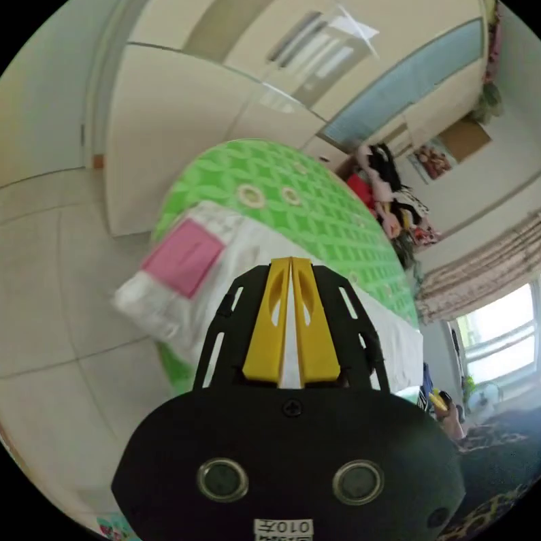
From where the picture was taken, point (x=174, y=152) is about 680 millimetres away.
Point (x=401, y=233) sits 1843 millimetres from the camera.
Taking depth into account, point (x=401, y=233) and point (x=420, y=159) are 1122 millimetres apart.
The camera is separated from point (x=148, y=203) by 891 millimetres.
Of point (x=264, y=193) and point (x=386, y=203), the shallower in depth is point (x=264, y=193).
